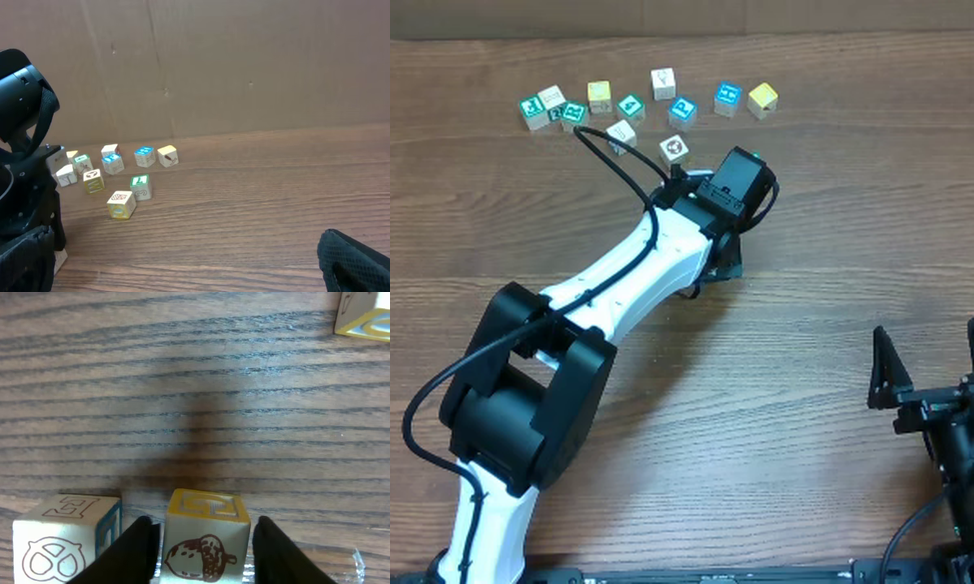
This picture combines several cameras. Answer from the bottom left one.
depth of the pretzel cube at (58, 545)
9.3 cm
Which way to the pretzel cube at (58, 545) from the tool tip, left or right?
left
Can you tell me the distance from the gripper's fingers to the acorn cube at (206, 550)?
1.0 cm
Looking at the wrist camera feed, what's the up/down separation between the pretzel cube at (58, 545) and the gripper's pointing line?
0.3 cm down
